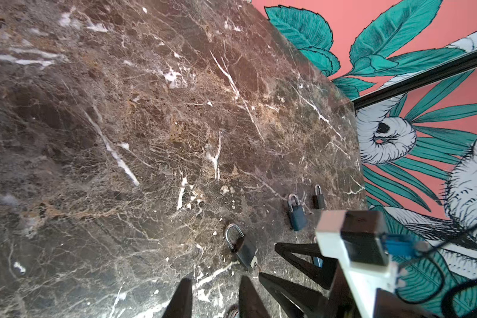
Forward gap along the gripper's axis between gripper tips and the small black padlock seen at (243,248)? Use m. 0.146 meters
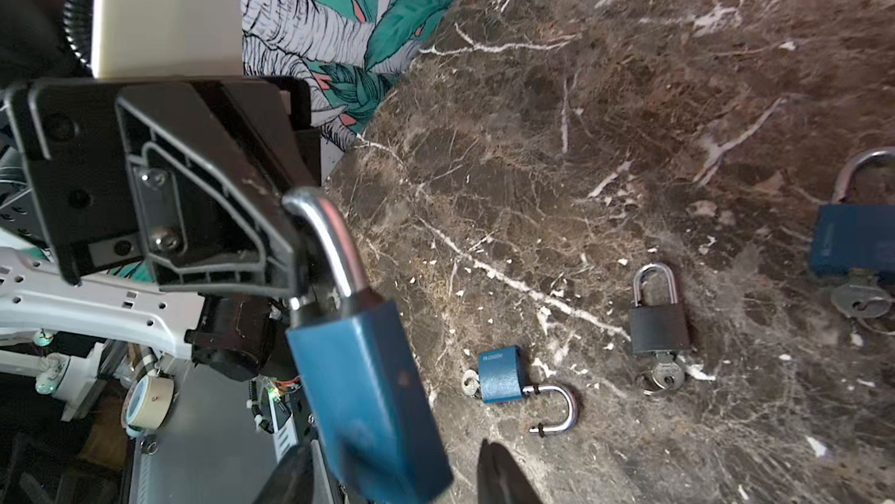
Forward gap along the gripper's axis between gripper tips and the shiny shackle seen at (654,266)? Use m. 0.176 meters
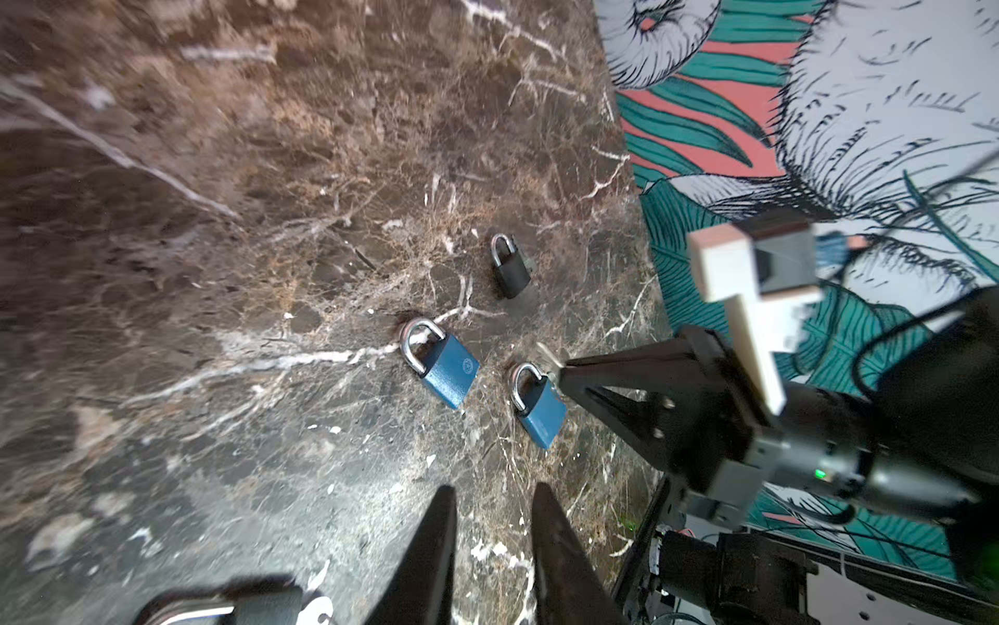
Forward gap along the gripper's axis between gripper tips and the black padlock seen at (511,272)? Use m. 0.215 meters
